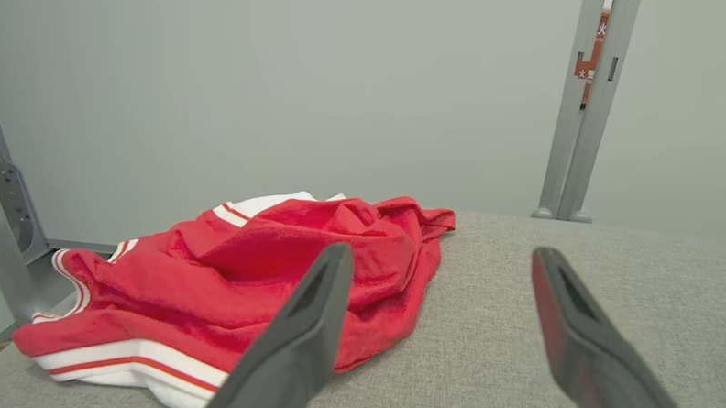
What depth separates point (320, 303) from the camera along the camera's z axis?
8.8cm

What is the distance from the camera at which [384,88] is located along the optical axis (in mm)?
720

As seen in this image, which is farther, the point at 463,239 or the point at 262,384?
the point at 463,239

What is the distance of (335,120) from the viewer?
754 millimetres

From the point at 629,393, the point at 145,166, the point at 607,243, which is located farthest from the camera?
the point at 145,166

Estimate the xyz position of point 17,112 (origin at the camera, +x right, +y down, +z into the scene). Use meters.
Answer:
(-0.592, -0.157, 0.848)

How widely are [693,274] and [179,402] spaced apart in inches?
15.23

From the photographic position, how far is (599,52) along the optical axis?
638 millimetres

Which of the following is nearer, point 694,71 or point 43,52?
point 694,71

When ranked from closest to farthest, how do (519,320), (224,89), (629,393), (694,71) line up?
(629,393)
(519,320)
(694,71)
(224,89)

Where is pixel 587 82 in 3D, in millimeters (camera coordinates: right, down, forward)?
(344, -187, 660)

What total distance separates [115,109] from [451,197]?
22.99 inches

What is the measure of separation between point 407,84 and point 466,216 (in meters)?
0.338

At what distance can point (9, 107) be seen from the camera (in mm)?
846

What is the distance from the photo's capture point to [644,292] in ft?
1.032

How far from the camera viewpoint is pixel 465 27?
0.662 m

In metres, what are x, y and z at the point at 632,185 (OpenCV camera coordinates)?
(0.454, -0.033, 0.704)

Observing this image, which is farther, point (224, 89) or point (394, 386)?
point (224, 89)

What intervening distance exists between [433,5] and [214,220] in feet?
1.491

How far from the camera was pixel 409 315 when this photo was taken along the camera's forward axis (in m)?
0.280

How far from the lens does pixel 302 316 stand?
3.31 inches

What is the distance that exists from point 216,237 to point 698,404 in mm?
338

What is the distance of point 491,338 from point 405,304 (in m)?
0.060
